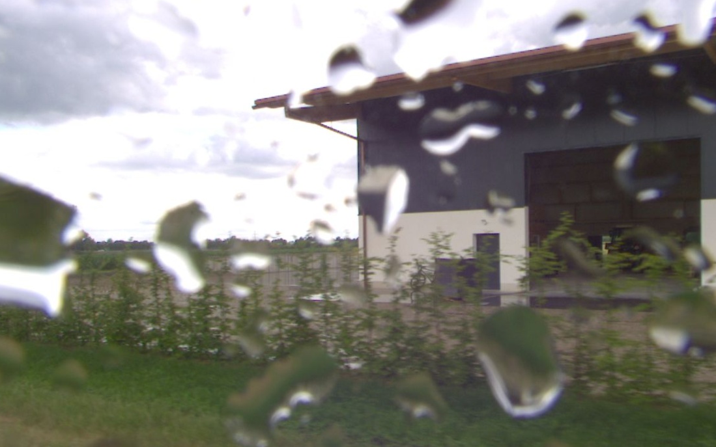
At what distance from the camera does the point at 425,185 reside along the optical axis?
2613cm

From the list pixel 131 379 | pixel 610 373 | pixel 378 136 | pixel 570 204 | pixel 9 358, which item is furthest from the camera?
pixel 570 204

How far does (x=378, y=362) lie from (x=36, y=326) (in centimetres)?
766

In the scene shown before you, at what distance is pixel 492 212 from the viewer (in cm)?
2446

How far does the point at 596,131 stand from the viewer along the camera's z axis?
22.3 metres

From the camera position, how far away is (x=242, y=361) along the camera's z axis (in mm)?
9481

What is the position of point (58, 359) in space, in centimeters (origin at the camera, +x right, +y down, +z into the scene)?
(-495, 218, 1081)

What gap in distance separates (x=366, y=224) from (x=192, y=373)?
18897mm

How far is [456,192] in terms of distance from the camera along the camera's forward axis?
995 inches

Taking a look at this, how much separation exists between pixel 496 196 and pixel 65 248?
1651 centimetres

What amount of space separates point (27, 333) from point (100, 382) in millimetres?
4410

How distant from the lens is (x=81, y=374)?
388 inches

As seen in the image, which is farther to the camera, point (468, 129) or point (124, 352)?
point (468, 129)

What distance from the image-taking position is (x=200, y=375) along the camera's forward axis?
8926 mm

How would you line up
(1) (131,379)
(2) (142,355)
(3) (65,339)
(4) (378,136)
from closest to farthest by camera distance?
(1) (131,379)
(2) (142,355)
(3) (65,339)
(4) (378,136)

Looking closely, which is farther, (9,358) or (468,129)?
(468,129)

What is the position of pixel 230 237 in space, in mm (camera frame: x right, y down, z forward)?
(-1919, 212, 9868)

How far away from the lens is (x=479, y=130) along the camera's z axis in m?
24.8

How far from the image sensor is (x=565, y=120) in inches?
903

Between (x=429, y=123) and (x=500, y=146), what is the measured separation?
10.6 feet

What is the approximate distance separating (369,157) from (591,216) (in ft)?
73.4

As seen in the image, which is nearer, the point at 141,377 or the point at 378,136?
the point at 141,377

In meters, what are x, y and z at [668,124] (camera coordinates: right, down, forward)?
(10.36, -3.18, 20.99)
